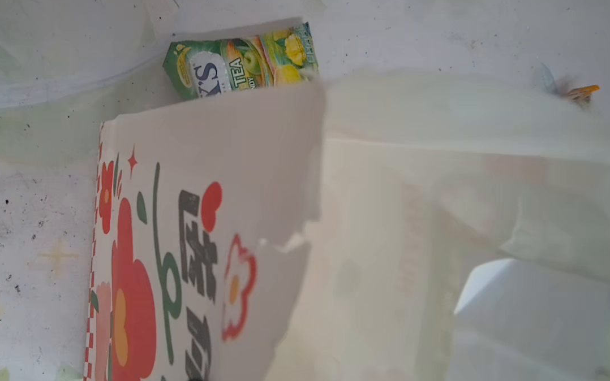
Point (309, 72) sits 15.1 inches from the camera.
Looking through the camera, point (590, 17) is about 25.3 inches away.
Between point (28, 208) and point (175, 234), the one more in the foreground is point (175, 234).
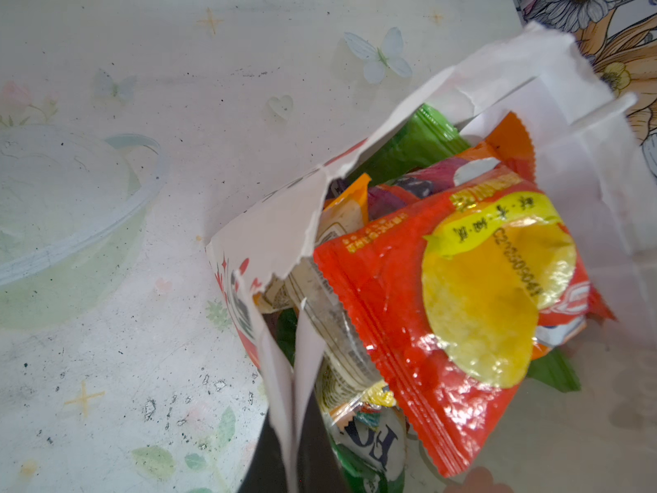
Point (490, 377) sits 4.0 inches from the camera.
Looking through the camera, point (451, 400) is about 3.9 inches away.
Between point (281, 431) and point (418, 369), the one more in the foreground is point (281, 431).
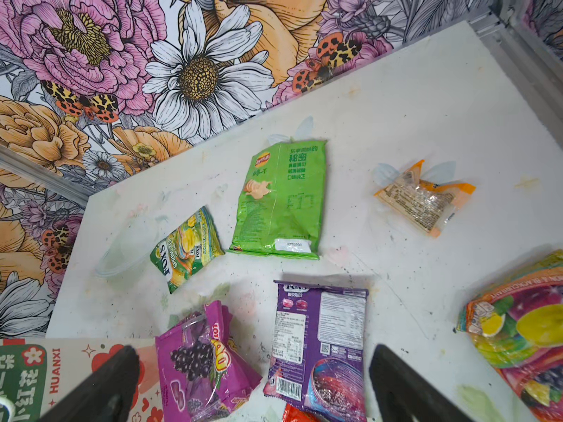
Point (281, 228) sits 16.5 inches from the camera.
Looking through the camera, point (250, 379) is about 12.1 inches away.
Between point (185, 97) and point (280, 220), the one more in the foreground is point (280, 220).
